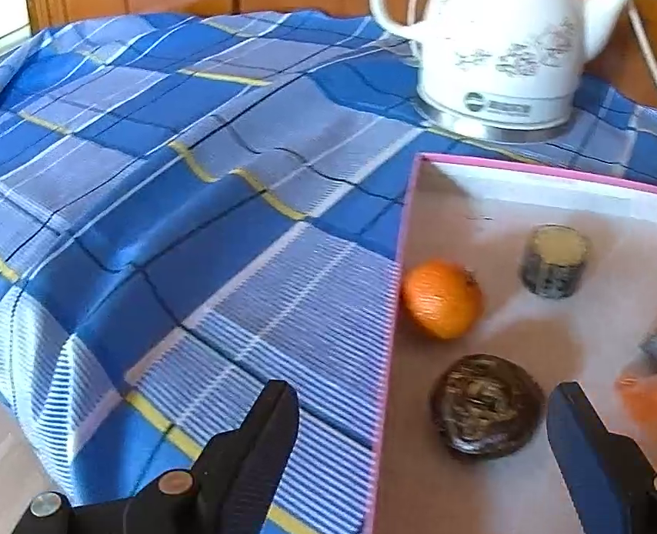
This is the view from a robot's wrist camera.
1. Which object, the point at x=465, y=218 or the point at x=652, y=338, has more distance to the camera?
point at x=465, y=218
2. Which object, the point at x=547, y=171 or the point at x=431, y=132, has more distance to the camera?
point at x=431, y=132
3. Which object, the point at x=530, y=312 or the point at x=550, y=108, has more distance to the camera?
point at x=550, y=108
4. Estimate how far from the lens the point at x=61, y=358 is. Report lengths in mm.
213
